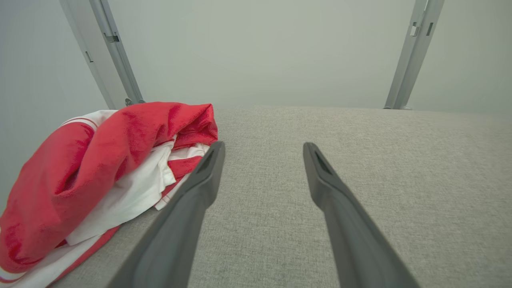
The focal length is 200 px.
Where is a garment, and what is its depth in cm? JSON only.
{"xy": [104, 171], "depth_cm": 15.7}
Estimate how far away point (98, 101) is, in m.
0.67
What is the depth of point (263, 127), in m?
0.34
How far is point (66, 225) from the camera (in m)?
0.15
